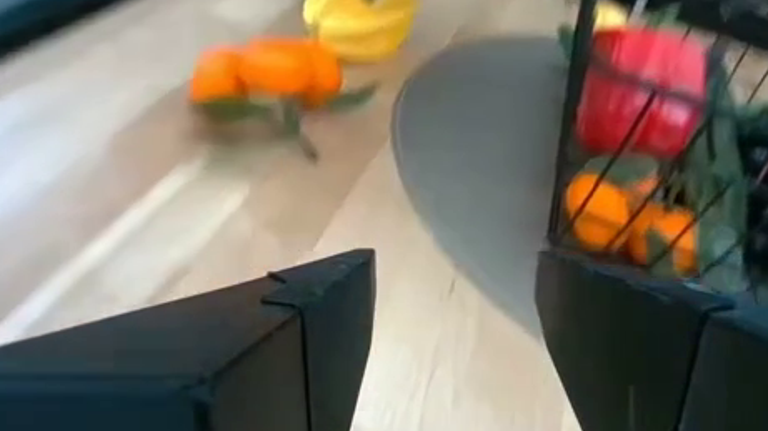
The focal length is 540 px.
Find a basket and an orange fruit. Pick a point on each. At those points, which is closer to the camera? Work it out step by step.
Basket: at (752, 167), depth ≈ 35.0 cm
Orange fruit: at (600, 210), depth ≈ 30.0 cm
Comparison: 30.0 < 35.0
Closer to the camera: orange fruit
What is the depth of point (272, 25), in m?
0.447
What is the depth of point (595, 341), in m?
0.085
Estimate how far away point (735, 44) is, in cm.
65.3
